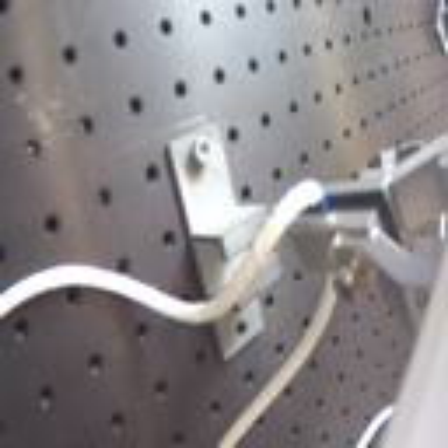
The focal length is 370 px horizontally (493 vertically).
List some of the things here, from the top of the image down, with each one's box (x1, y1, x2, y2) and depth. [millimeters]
- silver metal bracket: [168, 126, 280, 360], 158 mm
- metal screw: [192, 136, 214, 168], 175 mm

